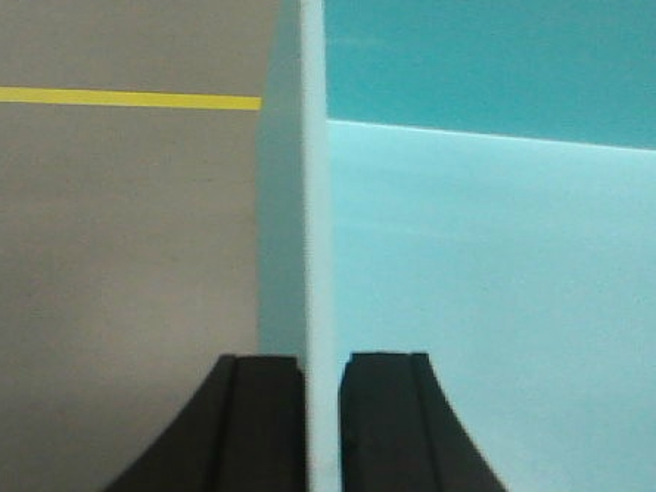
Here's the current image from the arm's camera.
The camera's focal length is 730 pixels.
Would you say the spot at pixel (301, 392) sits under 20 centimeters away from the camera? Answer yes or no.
Yes
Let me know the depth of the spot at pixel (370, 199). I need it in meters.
Its depth is about 0.271 meters.
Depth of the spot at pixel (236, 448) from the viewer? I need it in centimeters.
Somewhere near 9.0 centimeters.
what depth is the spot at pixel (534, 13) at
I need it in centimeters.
Around 21.1 centimeters.
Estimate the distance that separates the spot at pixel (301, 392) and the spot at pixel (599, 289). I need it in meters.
Best guess: 0.189 meters.
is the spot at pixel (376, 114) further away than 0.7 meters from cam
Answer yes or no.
No
